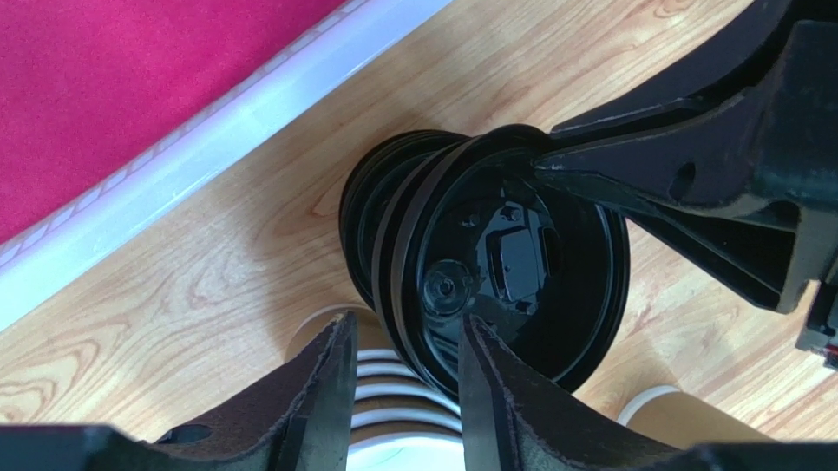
Along the gripper's pointing direction, the red cloth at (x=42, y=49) lies ahead of the fingertips by 76mm.
Aligning the TCP with the red cloth requires a shift to the left.
